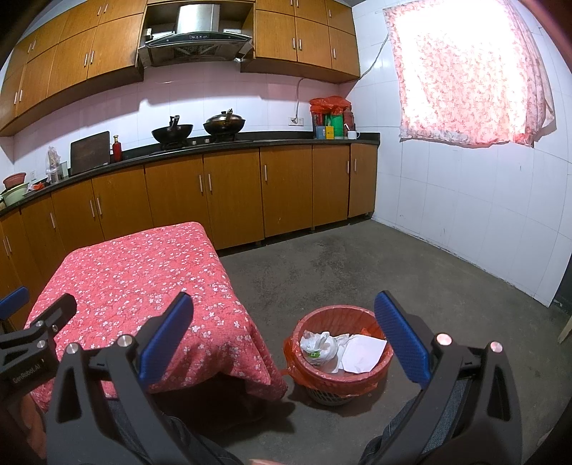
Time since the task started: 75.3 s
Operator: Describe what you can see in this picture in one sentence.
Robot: A kitchen with brown wooden cupboards, a dark counter with pans on it, a table covered by a red patterned cloth, a basket of rubbish on a grey floor, and a bright window with a pink floral curtain.
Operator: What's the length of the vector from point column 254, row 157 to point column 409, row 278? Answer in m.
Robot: 1.25 m
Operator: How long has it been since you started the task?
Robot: It has been 75.3 s since I started the task.
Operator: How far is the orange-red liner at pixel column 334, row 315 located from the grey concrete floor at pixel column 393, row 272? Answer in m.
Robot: 0.79 m
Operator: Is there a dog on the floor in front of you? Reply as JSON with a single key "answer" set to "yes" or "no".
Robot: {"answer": "no"}
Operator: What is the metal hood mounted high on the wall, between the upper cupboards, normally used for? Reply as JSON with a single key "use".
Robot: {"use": "drawing away smoke, steam and smells from cooking"}
